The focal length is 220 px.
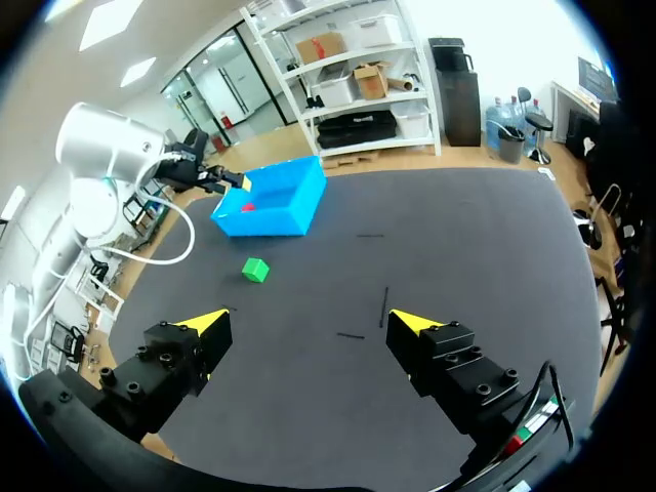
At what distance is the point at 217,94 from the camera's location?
10.476 ft

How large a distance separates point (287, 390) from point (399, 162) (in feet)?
5.85

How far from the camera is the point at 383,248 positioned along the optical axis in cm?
32.1

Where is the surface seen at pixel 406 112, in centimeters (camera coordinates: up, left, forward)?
(103.7, -73.5, 144.7)

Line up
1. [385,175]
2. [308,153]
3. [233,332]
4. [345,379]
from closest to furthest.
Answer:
[345,379], [233,332], [385,175], [308,153]

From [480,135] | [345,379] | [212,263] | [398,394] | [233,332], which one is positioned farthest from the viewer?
[480,135]

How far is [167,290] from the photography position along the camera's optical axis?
0.47 meters

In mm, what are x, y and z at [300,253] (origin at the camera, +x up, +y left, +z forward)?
(-26, 27, 381)

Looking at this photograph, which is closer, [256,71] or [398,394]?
[398,394]

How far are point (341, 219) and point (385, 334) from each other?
8.74 inches

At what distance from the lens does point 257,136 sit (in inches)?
144.81

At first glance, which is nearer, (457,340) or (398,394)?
(457,340)

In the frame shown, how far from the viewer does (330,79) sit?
1.30 m

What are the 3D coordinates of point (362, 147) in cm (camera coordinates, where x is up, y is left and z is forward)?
(79.7, -39.8, 173.9)

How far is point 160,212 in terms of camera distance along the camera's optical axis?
10.216 ft

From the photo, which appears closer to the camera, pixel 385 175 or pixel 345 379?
pixel 345 379

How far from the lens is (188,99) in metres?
3.28

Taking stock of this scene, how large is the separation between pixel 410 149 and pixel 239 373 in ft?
6.54

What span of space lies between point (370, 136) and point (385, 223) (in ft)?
5.29

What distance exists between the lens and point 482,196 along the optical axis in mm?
300

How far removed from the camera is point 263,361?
270mm

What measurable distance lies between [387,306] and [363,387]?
0.356ft

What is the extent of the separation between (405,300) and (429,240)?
0.343ft
